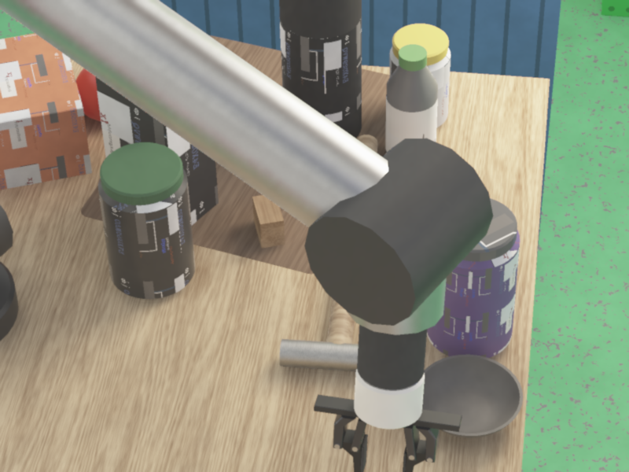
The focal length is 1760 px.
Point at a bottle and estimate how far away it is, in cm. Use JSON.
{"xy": [411, 98], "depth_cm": 186.3}
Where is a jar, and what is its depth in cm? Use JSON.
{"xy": [482, 293], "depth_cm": 165.7}
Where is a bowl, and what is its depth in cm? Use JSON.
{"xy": [472, 393], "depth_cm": 169.2}
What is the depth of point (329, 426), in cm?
167.0
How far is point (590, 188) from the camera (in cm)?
307.0
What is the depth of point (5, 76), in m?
1.921
